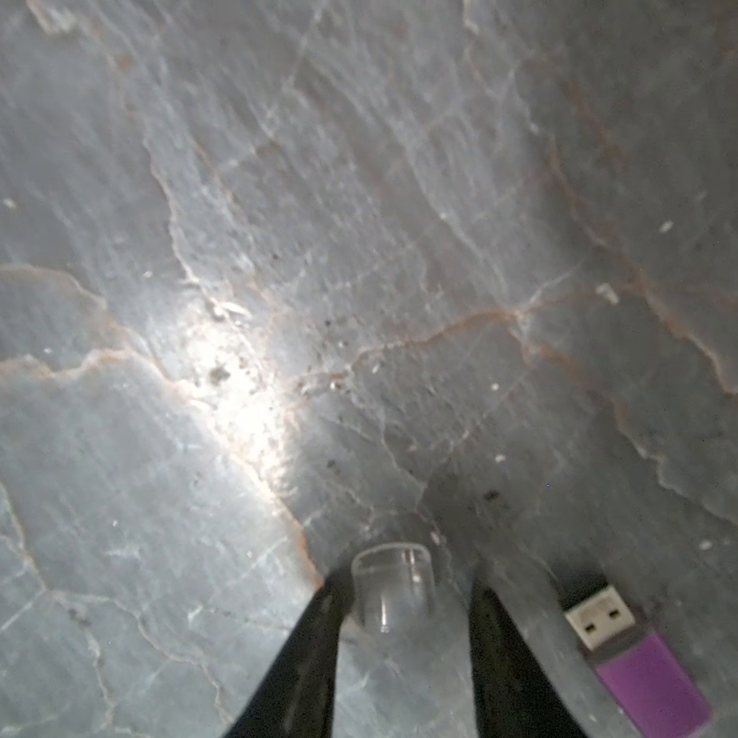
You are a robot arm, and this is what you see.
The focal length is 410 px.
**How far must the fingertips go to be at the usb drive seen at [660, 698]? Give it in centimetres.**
Approximately 6.0 centimetres.

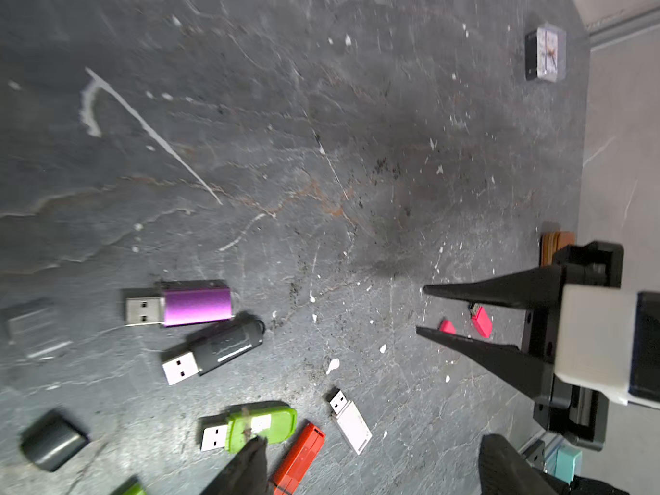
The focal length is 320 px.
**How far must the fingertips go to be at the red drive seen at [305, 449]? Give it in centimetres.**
Approximately 13.9 centimetres.

